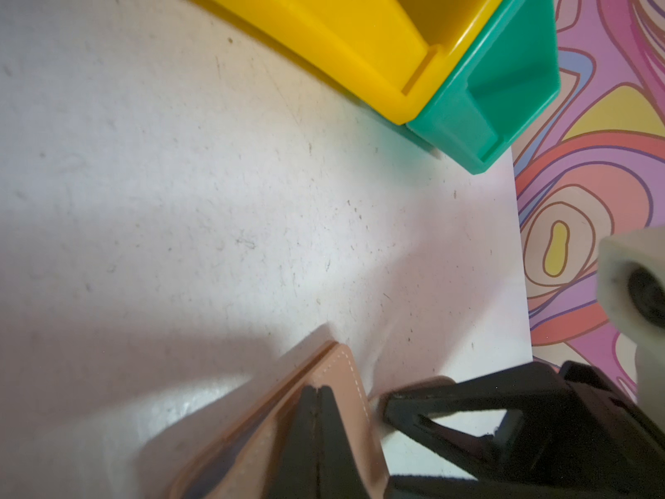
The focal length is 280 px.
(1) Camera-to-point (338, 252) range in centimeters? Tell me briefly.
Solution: 13.1 centimetres, roughly.
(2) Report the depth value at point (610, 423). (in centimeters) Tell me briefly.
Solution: That's 11.1 centimetres.
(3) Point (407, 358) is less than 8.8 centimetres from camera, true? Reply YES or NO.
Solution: NO
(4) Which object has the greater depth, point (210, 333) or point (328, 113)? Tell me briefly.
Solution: Point (328, 113), by depth.
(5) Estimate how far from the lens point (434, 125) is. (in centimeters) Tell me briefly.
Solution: About 14.0 centimetres.
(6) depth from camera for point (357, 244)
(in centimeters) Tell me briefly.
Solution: 14.2 centimetres or so.
